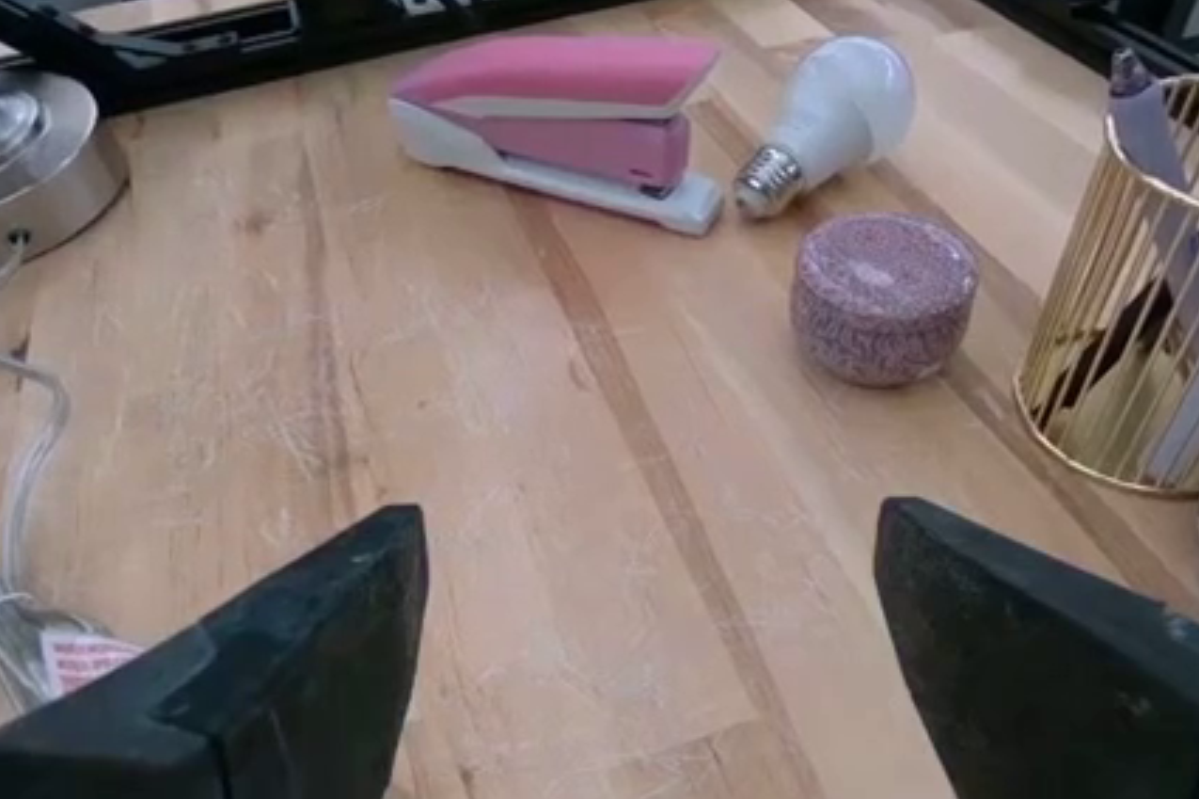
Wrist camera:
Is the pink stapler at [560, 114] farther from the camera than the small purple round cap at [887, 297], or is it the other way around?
Probably the pink stapler.
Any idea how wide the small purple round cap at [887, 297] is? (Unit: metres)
The small purple round cap at [887, 297]: about 0.058 metres.
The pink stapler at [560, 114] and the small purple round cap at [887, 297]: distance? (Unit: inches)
I get 6.5 inches.
